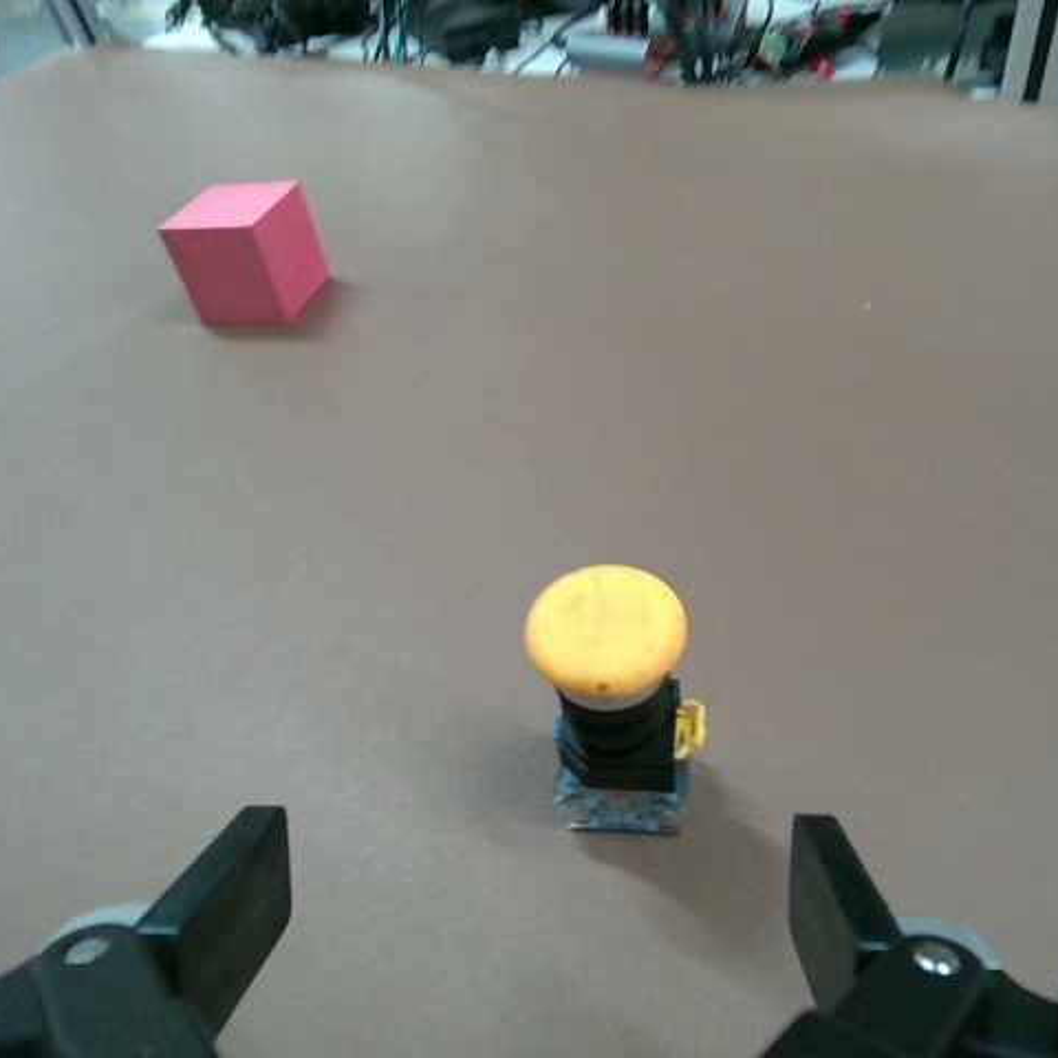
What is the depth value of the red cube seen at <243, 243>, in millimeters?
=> Roughly 454 millimeters.
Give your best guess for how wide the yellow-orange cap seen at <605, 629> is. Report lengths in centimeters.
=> 3.4 centimeters or so.
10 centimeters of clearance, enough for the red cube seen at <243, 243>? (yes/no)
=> yes
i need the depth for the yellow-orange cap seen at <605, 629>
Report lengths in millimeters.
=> It's roughly 191 millimeters from the lens.
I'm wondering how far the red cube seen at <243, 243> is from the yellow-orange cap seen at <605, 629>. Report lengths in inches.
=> Just about 14.6 inches.
